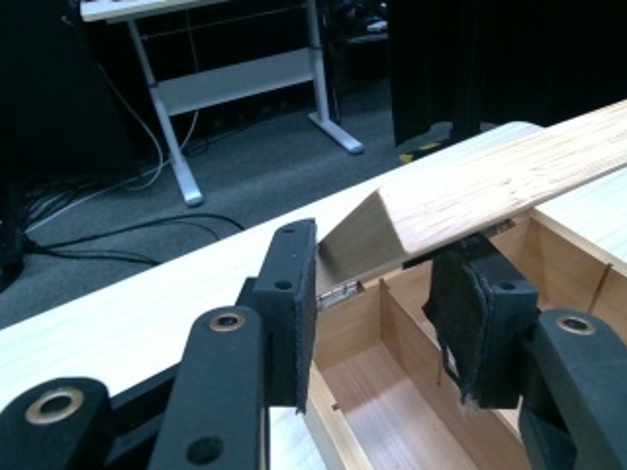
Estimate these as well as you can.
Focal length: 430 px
Depth check: which is nearer the camera, pixel (44, 143) or the lid at (551, 171)?
Answer: the lid at (551, 171)
What's the distance to pixel (265, 159) from the camera position (metres)? Roughly is fine.
Answer: 2.1m
Say which is nearer to the lens: pixel (110, 222) or pixel (459, 328).
Answer: pixel (459, 328)
what's the real distance the lid at (551, 171) to pixel (202, 40)
Report lengths in metres. Roughly is fine.
Answer: 2.2m
camera to pixel (165, 89) distance pls
Report lengths in metres. Roughly is fine.
Answer: 1.9m
the depth at pixel (202, 40) (metres)? Roughly is fine.
Answer: 2.0m
